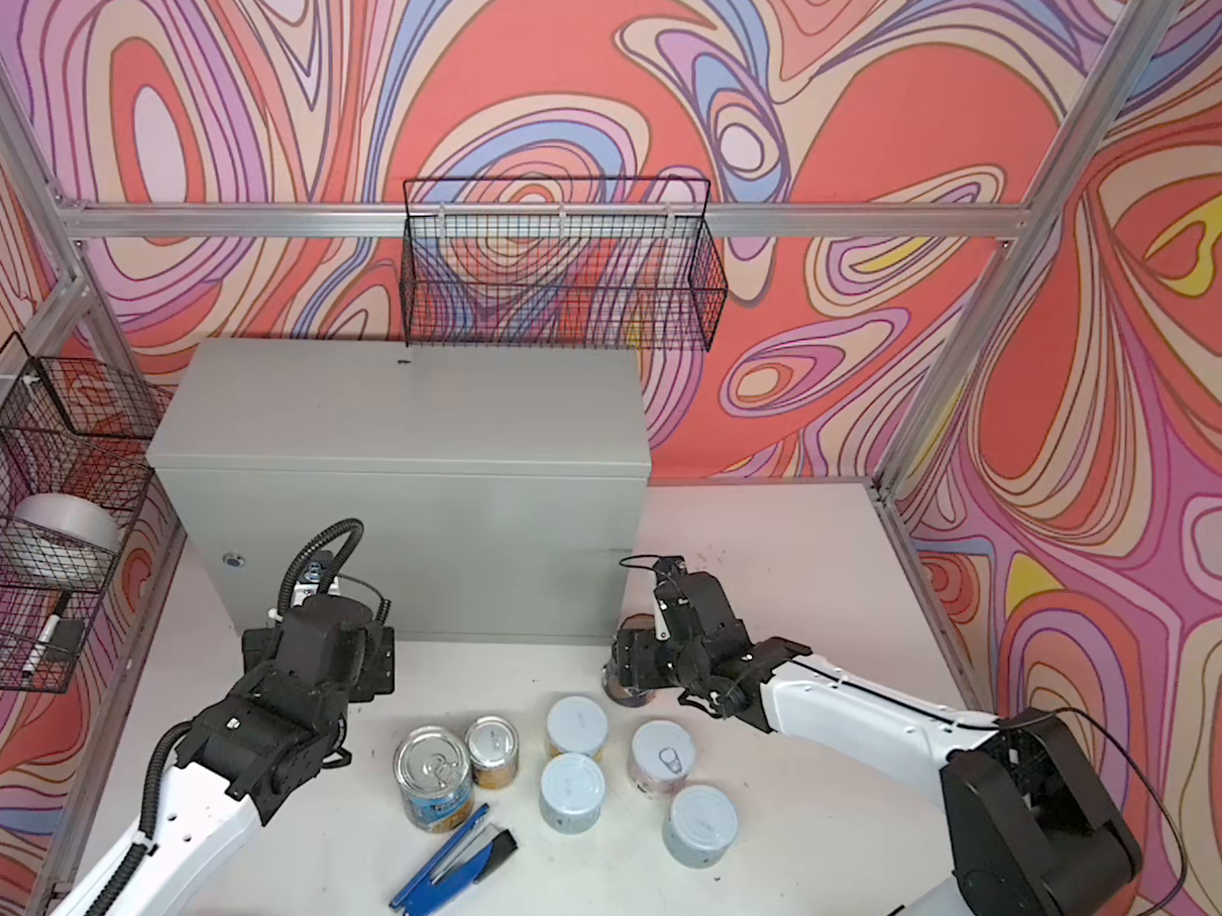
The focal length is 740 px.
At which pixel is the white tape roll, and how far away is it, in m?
(48, 536), 0.703 m
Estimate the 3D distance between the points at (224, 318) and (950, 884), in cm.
104.8
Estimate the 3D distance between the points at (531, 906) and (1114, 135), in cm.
109.1
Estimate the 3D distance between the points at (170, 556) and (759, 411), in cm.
98.1
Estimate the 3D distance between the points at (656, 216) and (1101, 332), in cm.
52.2
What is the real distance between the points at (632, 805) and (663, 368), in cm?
64.1
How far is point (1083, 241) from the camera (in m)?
0.869
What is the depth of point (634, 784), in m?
0.894
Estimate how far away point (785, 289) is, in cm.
103.7
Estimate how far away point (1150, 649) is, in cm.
76.2
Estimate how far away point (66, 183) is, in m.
0.898
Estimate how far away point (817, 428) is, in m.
1.225
